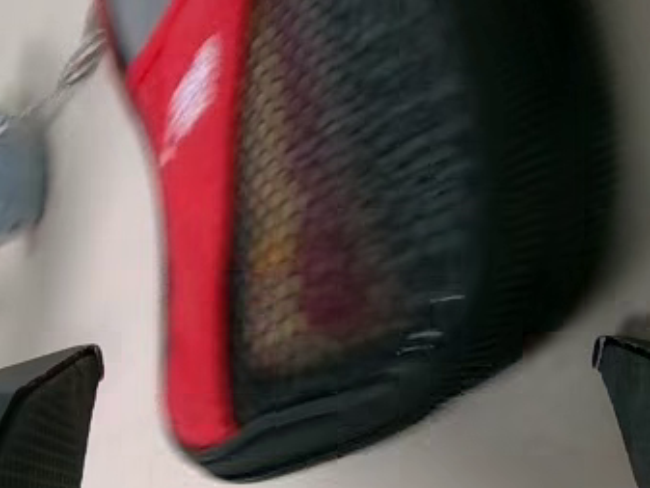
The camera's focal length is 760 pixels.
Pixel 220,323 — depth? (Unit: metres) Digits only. 0.159
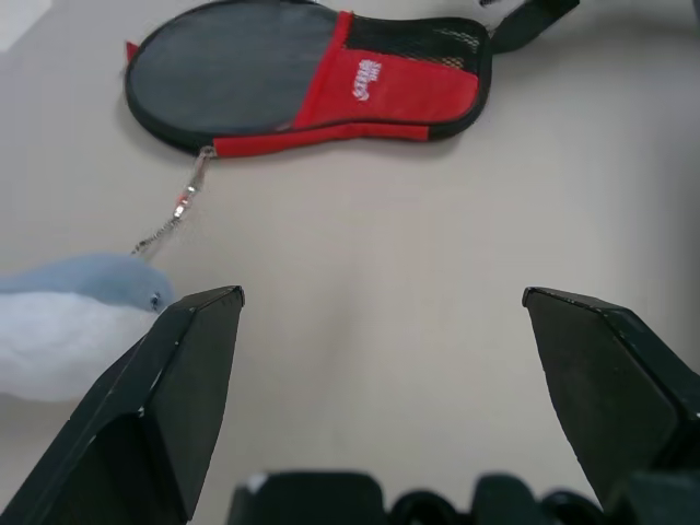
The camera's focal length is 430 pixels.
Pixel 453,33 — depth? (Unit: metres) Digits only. 0.313
